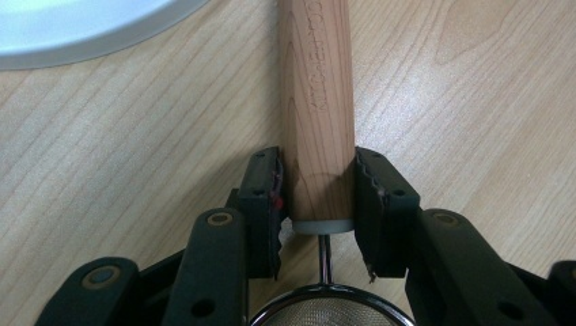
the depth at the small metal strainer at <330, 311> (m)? 0.087 meters.
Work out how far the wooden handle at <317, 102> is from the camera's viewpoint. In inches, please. 3.2 inches.
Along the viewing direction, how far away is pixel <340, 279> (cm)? 11.5 centimeters.
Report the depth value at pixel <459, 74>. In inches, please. 4.8 inches.
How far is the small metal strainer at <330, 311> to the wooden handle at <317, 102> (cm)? 6.1 centimeters.
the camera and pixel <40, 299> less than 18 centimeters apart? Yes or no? Yes.
